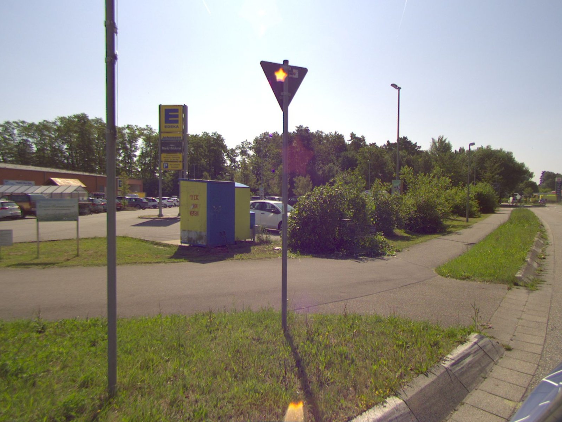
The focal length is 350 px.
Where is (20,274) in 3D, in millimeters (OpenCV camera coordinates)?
(-5456, 1278, 7207)

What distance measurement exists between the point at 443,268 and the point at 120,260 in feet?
26.4

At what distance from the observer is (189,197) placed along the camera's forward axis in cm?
1129

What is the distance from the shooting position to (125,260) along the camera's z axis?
8925mm

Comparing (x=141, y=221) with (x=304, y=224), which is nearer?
(x=304, y=224)

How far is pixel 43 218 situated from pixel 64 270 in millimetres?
2526

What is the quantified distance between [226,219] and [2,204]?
22479 mm

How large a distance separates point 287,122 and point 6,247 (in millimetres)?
10934

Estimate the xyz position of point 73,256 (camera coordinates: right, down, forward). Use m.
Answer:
(-5.67, 1.19, 9.43)

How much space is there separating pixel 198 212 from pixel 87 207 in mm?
25435

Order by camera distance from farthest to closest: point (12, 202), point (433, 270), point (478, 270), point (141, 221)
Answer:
point (12, 202)
point (141, 221)
point (433, 270)
point (478, 270)

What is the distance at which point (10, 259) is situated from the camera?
8917mm

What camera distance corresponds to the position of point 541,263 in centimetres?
868

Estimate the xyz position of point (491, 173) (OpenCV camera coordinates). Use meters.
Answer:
(47.70, -8.14, 79.87)

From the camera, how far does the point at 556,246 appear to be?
11.7 meters

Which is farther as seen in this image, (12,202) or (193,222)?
(12,202)

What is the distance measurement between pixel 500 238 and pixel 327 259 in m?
7.67

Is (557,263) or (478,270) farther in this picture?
(557,263)

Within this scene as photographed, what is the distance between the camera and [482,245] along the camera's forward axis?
39.9 ft

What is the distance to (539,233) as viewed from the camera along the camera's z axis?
47.7 ft

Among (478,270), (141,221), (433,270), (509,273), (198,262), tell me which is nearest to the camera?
(509,273)

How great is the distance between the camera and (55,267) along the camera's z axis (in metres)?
8.01

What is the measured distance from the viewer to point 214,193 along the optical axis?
430 inches
